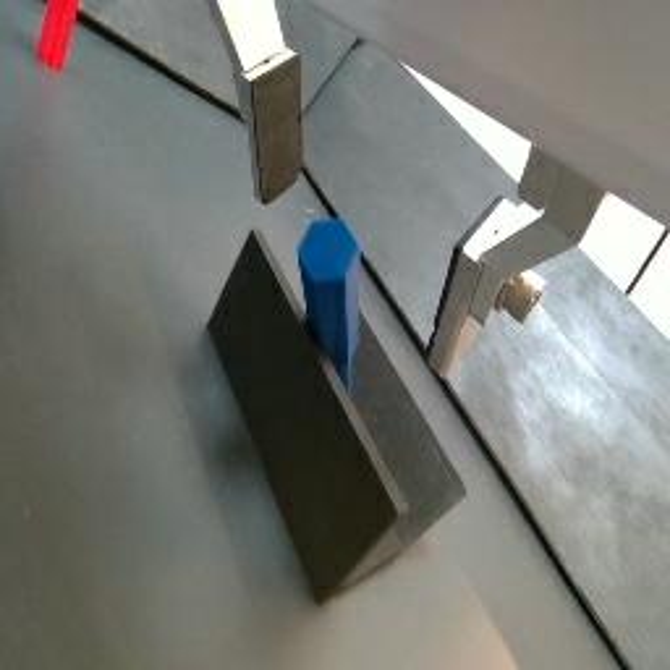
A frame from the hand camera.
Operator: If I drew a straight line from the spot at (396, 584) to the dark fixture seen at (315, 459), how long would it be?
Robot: It comes to 2.7 in.
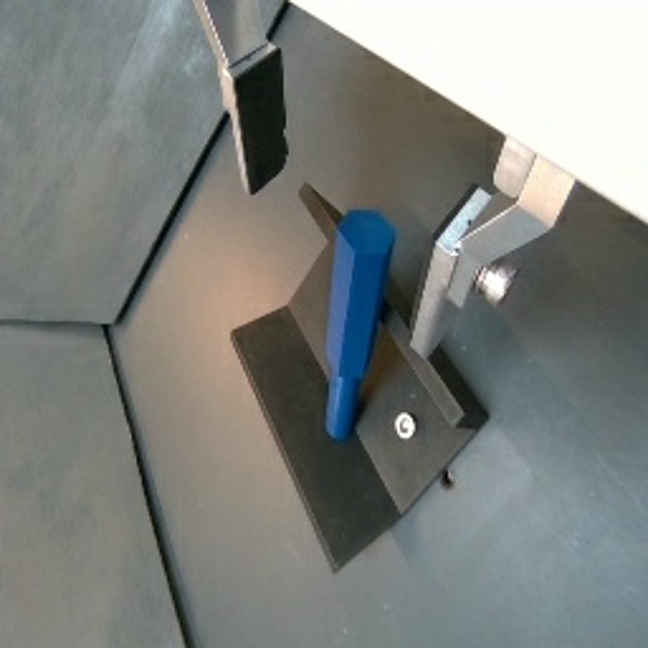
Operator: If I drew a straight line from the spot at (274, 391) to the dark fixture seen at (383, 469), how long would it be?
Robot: It comes to 2.7 in.
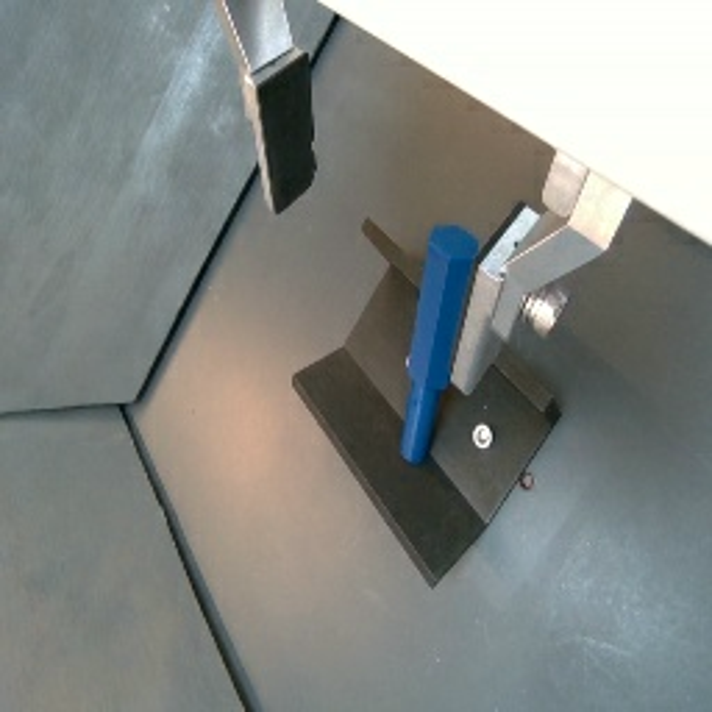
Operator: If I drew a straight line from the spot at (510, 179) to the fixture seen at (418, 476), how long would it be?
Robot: It comes to 5.5 in.
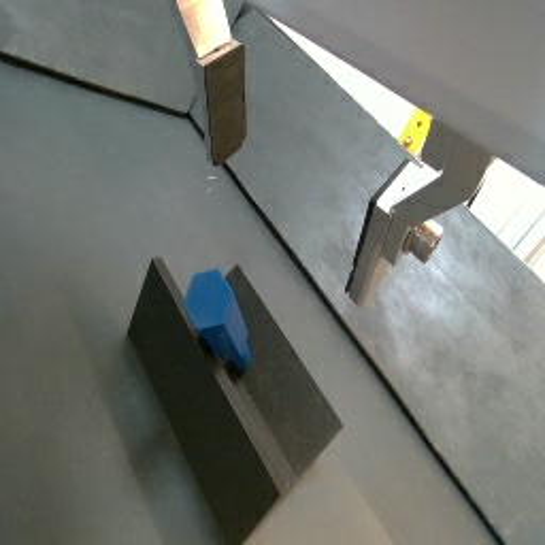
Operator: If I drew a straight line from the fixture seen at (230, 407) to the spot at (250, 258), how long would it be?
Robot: It comes to 8.2 in.
